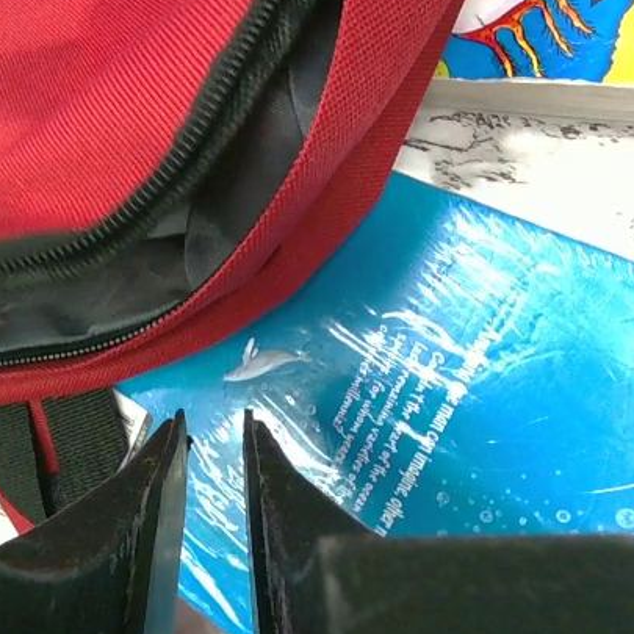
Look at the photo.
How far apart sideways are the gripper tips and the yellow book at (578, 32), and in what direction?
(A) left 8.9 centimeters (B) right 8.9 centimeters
B

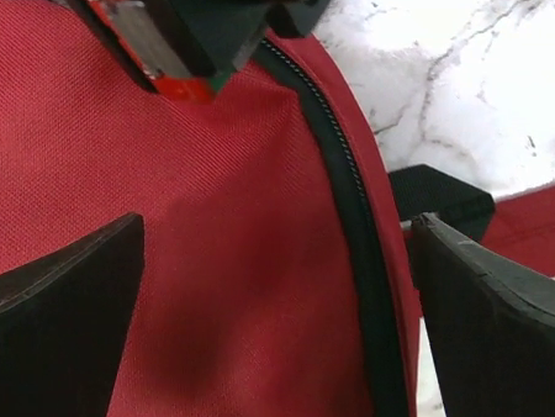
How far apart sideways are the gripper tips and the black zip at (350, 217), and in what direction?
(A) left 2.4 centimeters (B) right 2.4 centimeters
B

